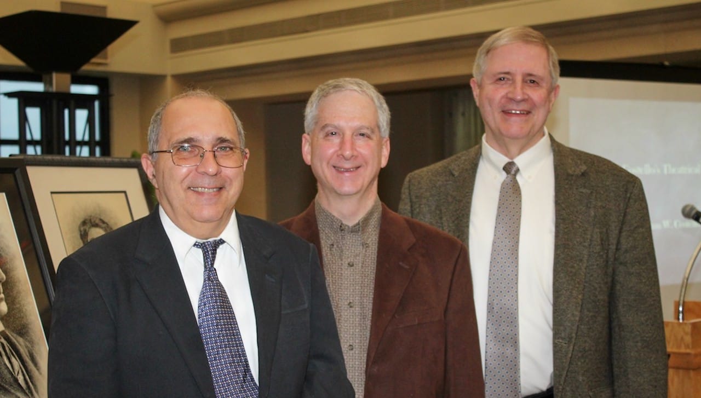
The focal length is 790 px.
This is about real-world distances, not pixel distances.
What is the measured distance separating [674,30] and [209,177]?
5310mm

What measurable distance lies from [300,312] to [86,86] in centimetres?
910

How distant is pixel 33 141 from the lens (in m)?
5.29

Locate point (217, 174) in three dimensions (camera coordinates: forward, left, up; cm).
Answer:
(156, 26, 5)

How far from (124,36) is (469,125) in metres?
4.17

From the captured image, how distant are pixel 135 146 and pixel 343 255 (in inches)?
342

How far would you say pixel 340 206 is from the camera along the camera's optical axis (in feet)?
6.48

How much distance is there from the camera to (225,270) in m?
1.56

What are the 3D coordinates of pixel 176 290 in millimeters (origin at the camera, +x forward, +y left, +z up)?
(1460, 321, -169)

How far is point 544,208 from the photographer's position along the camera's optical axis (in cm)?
232

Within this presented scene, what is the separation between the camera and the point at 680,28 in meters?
5.90

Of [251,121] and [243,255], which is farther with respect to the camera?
[251,121]

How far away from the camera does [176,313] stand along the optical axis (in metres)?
1.44

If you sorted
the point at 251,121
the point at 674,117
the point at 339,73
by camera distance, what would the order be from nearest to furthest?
the point at 674,117 < the point at 339,73 < the point at 251,121

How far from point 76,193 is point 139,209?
0.23 meters

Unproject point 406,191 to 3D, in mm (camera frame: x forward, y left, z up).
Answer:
(2488, -175, 22)

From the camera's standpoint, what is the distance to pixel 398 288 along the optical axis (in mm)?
1898

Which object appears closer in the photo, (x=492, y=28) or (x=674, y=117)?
(x=674, y=117)

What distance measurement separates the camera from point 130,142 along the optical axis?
1012cm

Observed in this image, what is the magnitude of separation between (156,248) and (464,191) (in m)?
1.14

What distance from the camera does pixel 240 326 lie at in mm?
1515

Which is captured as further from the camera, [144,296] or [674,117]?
[674,117]

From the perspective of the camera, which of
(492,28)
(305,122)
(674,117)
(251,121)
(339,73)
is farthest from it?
(251,121)
